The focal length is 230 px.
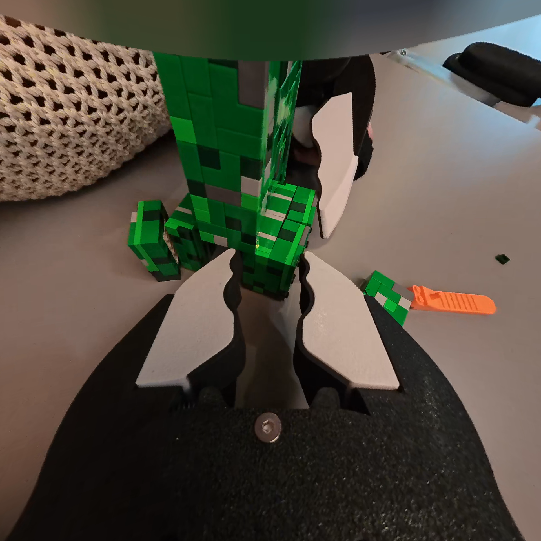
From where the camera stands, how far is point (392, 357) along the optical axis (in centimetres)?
6.9

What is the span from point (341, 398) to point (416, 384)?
20mm

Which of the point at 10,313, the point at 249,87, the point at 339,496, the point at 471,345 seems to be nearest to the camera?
the point at 339,496

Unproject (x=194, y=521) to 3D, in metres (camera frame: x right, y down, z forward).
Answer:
(-0.013, 0.042, 0.038)

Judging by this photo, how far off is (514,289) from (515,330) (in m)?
0.041

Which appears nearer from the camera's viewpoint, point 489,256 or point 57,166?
point 57,166

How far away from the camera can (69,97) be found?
132 millimetres

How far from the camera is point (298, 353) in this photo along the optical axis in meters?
0.073

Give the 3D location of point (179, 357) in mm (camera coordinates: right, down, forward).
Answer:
(-27, 26, 68)

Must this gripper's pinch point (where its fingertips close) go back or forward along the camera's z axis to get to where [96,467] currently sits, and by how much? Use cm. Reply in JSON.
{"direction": "back", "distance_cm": 10.0}

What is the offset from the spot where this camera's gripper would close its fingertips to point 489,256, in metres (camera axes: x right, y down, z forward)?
(0.202, -0.003, 0.067)

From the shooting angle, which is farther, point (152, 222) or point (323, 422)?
point (152, 222)

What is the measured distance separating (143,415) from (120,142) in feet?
0.659

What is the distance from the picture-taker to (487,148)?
29.8 cm

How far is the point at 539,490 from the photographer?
13.0 cm

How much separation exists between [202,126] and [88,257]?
154 millimetres

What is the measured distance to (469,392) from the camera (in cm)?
15.2

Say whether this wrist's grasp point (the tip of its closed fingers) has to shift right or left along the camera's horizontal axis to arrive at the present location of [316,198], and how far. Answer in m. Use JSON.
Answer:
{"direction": "right", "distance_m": 0.031}

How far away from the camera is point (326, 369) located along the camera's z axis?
6.5 cm

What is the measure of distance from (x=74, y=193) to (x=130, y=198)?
0.151 feet

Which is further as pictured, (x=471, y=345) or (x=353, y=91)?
(x=471, y=345)

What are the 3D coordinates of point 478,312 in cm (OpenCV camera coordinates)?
(16.1, 3.3, 17.6)

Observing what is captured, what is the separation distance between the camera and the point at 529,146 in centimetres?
31.0

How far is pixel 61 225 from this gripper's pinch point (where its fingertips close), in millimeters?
172

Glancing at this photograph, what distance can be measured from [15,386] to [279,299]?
162 mm

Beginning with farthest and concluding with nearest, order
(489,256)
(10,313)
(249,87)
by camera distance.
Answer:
(489,256) > (10,313) > (249,87)

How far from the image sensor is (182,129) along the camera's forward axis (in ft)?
0.250
